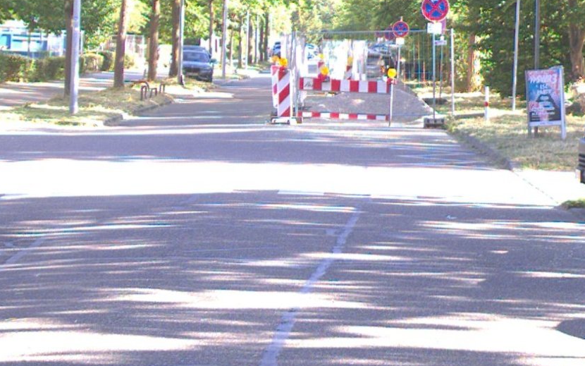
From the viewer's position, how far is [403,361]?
1185 cm

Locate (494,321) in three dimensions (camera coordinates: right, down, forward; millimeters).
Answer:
(1151, 779, 13748)

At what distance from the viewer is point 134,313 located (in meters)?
13.5

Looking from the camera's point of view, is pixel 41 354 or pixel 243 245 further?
pixel 243 245

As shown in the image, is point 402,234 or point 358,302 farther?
point 402,234

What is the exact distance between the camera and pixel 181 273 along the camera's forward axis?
16.0 meters

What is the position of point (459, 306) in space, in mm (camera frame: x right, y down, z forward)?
(1012, 739, 14591)

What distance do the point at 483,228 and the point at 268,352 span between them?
9457 mm

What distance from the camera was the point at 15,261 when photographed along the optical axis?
17.7 metres

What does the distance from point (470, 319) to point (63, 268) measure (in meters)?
4.03

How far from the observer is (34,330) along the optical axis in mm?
12917

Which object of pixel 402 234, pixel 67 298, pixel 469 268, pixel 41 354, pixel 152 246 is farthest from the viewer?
pixel 402 234

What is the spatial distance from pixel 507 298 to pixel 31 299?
2.95 metres

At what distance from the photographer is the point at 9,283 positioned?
51.8 feet

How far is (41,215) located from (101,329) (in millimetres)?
9655

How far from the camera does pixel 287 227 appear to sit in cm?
2024

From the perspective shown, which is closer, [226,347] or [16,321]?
[226,347]

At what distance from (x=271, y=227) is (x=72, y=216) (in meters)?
2.79

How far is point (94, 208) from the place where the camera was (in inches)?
922

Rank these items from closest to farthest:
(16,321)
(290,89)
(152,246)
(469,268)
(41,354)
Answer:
(41,354), (16,321), (469,268), (152,246), (290,89)

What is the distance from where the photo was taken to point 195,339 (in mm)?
12528

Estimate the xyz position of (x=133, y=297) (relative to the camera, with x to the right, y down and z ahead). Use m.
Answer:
(-0.95, 0.68, 14.47)

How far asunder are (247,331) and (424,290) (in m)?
2.92
